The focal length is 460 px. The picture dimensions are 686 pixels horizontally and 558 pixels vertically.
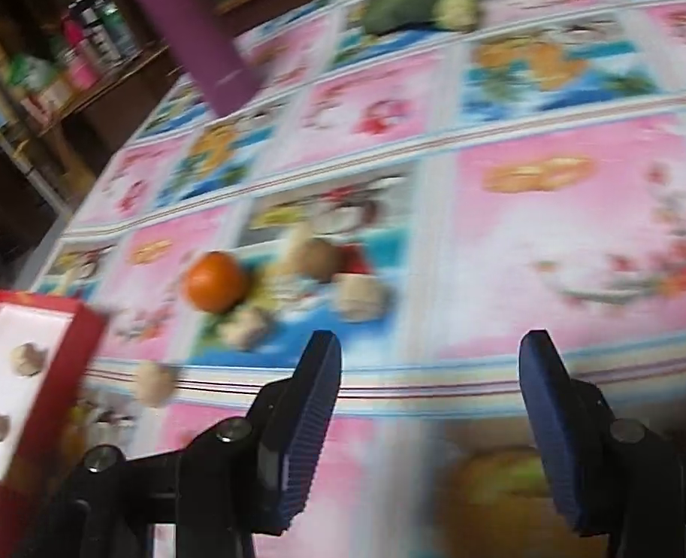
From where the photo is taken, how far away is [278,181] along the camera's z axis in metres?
0.318

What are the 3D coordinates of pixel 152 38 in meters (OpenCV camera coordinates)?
(-0.744, -0.842, 1.439)

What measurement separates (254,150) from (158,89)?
131.3 centimetres

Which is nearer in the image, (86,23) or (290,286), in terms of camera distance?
(290,286)

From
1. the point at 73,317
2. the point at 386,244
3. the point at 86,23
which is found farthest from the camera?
the point at 86,23

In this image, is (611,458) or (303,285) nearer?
(611,458)

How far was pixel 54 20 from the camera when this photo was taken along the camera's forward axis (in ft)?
5.432

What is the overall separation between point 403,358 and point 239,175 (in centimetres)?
22.9

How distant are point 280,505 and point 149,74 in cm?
163.2

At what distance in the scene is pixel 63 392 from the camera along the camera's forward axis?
0.278 metres

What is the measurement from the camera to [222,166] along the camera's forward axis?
382mm

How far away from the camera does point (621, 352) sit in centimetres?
14.1

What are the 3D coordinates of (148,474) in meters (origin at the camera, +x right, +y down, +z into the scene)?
(-0.039, 0.038, 0.079)

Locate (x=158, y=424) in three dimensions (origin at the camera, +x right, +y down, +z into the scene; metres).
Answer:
(-0.103, 0.080, 0.231)

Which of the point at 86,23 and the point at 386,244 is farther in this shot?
the point at 86,23

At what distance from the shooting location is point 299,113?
14.88 inches

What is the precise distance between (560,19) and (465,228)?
0.227m

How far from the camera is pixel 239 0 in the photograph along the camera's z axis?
1217 mm

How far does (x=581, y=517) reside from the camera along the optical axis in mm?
62

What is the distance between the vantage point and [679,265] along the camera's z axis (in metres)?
0.145

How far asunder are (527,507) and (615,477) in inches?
2.97

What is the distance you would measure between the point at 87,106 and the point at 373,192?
175.2cm

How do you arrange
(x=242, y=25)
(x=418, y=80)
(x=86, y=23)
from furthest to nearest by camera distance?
(x=86, y=23) > (x=242, y=25) > (x=418, y=80)
